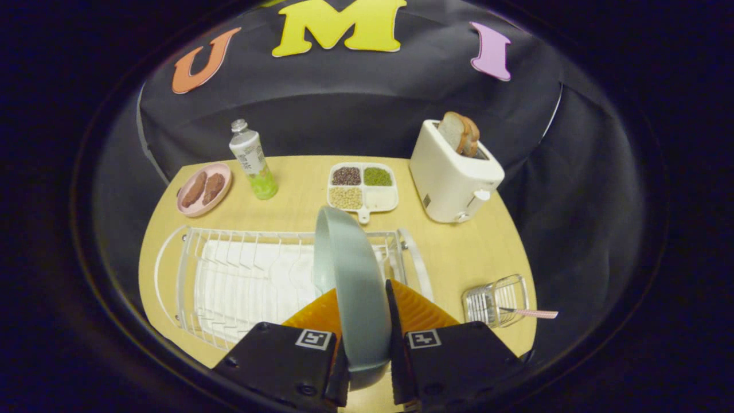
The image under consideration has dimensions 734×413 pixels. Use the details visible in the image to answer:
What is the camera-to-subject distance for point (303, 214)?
392mm

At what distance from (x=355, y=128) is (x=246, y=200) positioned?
15.43 inches

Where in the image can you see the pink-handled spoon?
[524,312]

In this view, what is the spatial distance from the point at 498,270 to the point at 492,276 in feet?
0.10

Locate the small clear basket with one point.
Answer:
[495,298]

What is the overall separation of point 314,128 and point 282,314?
55.4 cm

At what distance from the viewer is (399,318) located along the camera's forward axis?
83 mm

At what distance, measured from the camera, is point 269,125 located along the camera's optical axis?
45.0cm

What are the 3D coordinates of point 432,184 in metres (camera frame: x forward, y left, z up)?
(0.390, -0.132, 0.067)

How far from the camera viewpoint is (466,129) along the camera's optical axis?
30.4 cm

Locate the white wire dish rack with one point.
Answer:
(229, 275)

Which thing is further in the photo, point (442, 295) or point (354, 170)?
point (354, 170)

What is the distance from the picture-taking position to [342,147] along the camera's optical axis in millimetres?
568

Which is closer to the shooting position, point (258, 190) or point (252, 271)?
point (252, 271)

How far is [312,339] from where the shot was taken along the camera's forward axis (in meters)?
0.06

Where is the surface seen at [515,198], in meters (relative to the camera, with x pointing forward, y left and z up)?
(0.735, -0.738, 0.075)

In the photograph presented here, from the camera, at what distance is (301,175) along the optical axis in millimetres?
476

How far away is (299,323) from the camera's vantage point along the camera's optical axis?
0.246ft

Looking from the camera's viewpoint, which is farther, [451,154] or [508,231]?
[508,231]

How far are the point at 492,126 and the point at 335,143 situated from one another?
574mm

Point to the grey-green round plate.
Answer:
[350, 275]
